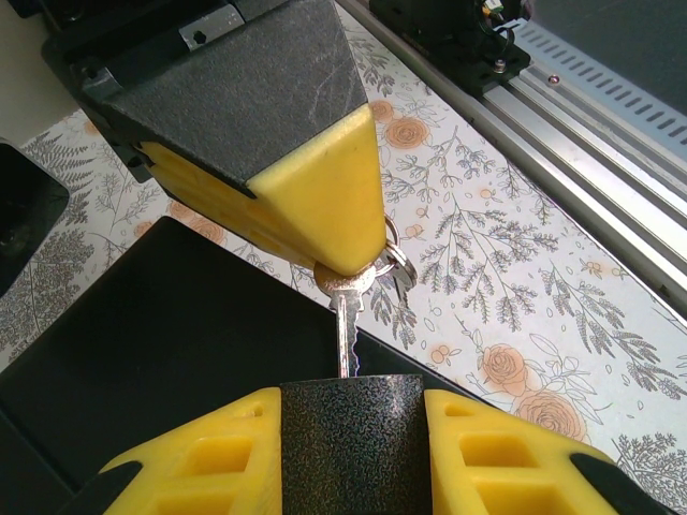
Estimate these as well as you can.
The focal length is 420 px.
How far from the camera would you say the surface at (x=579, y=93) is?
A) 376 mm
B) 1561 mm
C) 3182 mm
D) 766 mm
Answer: A) 376 mm
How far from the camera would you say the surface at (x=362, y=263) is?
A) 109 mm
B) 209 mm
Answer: A) 109 mm
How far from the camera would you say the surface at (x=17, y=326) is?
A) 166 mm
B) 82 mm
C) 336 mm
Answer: C) 336 mm
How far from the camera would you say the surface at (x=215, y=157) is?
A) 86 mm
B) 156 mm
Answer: A) 86 mm
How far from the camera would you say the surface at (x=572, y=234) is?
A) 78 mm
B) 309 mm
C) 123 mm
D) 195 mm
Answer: B) 309 mm
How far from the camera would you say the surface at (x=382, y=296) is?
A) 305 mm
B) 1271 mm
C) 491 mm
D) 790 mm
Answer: A) 305 mm
